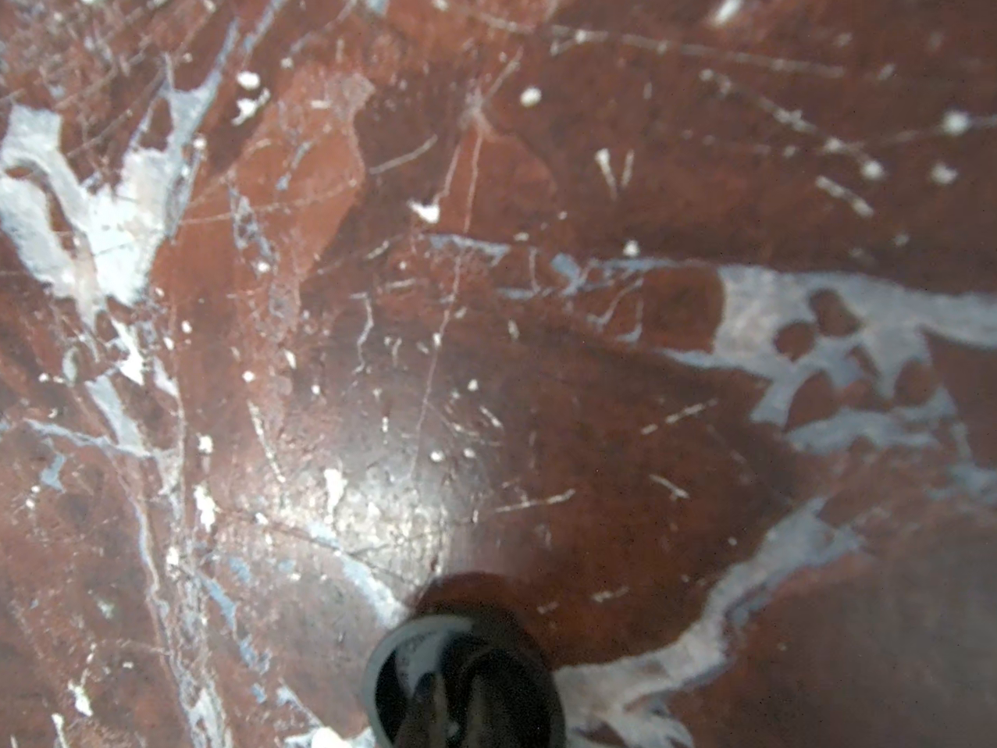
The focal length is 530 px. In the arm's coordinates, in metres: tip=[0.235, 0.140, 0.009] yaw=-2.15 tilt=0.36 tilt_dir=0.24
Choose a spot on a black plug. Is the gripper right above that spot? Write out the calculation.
Black plug: pixel (391, 678)
Where the gripper would land: (454, 696)
Error right in the picture ≈ -0.012 m
Error up in the picture ≈ -0.001 m
Picture right, in the arm's axes = (cos(yaw), sin(yaw)) = (cos(-2.15), sin(-2.15)) = (-0.547, -0.837)
Picture up, in the arm's axes = (-sin(yaw), cos(yaw)) = (0.837, -0.547)
Move = error right × picture right + error up × picture up = -0.012 × (-0.547, -0.837) + (-0.001) × (0.837, -0.547) = (0.006, 0.011) m
Target = tip + move = (0.235, 0.140) + (0.006, 0.011) = (0.241, 0.151) m
Distance to move = √(0.006² + 0.011²) = 0.013 m
Lined up (within 0.02 m)? 0.013 < 0.02, so yes
